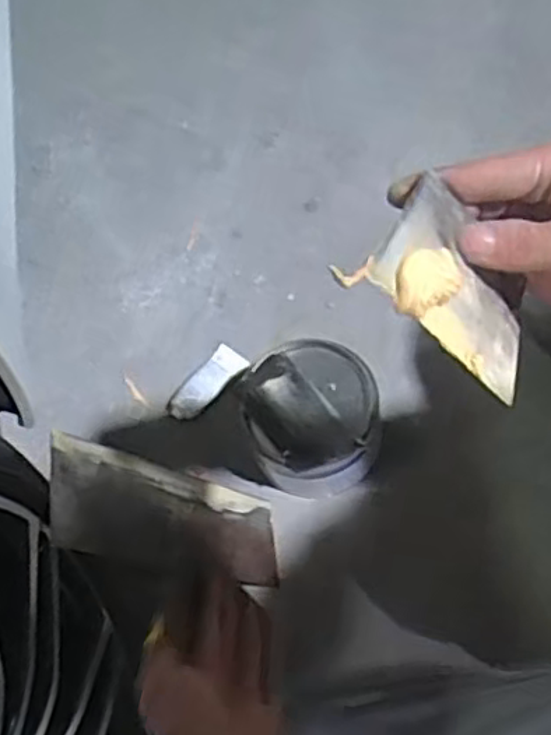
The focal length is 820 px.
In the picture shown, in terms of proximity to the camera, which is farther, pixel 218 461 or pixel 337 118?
pixel 337 118

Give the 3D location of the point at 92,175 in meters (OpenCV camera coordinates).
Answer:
(-0.249, -0.261, 1.146)

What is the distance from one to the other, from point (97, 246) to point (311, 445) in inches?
17.10

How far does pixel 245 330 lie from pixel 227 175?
234mm

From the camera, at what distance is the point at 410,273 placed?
1.115 feet

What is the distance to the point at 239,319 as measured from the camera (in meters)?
1.024

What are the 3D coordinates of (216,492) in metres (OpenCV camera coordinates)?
(-0.061, 0.130, 0.840)

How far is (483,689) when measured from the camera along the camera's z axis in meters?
0.576

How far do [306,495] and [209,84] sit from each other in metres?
0.627

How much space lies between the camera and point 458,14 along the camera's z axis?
1.228m

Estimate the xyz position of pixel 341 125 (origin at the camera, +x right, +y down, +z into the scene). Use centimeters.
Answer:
(9.5, -34.3, 118.0)

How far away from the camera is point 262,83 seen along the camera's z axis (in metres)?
1.215

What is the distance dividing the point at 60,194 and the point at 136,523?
1.839 ft

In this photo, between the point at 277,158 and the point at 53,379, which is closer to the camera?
the point at 53,379

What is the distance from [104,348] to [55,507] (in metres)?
0.389

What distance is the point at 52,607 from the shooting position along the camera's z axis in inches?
24.81

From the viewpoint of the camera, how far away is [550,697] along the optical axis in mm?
539

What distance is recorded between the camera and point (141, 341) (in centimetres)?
102.7

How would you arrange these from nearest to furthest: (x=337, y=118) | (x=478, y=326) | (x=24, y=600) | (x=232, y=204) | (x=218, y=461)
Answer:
(x=478, y=326) → (x=24, y=600) → (x=218, y=461) → (x=232, y=204) → (x=337, y=118)

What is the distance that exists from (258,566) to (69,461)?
27.2 centimetres

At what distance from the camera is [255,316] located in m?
1.022

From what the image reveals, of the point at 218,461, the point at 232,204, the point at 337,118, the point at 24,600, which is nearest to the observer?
the point at 24,600

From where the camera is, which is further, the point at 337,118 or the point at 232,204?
the point at 337,118
